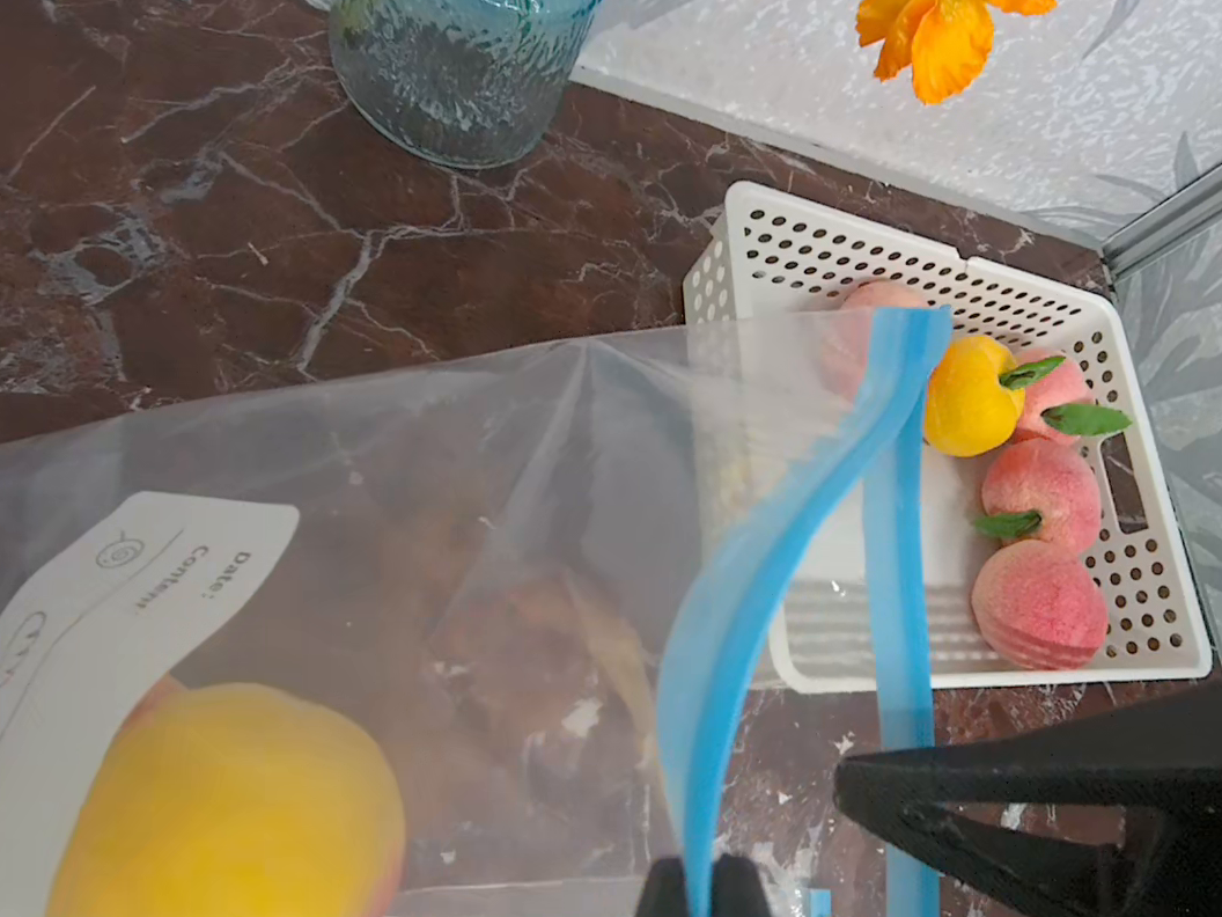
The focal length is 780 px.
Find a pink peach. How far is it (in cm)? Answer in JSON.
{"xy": [1060, 389], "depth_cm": 54.9}
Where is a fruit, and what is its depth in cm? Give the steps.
Position in the image: (1037, 601)
Edge pixels: (990, 644), (1088, 574)
Size in the image = sqrt((1088 - 990)**2 + (644 - 574)**2) = 120 px
Physical size ~ 7.1 cm
Distance = focal length * physical size / size in the image = 780 * 7.1 / 120 = 46.1 cm
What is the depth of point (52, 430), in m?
0.31
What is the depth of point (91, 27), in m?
0.37
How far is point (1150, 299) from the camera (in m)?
0.81
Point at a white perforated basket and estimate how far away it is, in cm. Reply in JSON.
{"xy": [790, 254], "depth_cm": 48.3}
